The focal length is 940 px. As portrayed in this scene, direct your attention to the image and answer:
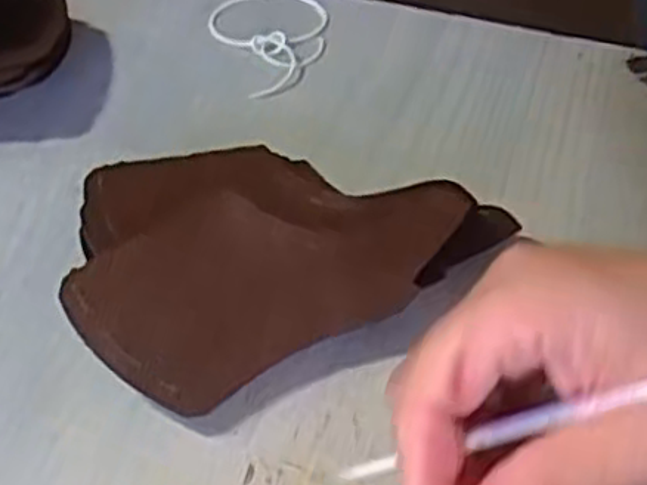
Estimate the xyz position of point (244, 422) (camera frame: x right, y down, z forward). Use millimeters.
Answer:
(-27, 60, 317)

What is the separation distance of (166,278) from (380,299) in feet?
0.247

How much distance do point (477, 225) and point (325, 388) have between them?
0.283 ft

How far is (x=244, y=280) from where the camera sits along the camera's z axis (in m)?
0.329

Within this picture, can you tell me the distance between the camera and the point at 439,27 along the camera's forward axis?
19.00 inches

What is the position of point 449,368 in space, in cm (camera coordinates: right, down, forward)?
(3.2, 3.2, 24.9)

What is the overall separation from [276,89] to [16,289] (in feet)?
0.519

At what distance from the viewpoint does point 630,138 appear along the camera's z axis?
0.424m

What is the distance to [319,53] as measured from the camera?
464mm

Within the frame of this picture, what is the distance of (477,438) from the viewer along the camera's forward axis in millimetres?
262

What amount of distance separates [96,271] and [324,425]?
95mm

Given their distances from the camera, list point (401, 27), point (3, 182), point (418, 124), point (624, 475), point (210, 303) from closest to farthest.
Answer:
point (624, 475), point (210, 303), point (3, 182), point (418, 124), point (401, 27)

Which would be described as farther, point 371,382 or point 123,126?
point 123,126

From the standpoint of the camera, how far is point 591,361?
0.809ft

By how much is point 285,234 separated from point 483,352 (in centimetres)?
11.0

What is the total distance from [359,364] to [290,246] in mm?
48

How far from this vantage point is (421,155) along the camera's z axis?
16.76 inches

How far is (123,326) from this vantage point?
319mm

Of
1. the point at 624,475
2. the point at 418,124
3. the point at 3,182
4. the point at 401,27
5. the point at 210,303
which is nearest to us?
the point at 624,475

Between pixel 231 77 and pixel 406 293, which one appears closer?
pixel 406 293

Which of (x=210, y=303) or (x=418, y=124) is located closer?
(x=210, y=303)

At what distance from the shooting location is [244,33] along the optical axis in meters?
0.473

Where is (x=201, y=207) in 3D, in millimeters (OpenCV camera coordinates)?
(-45, -13, 345)
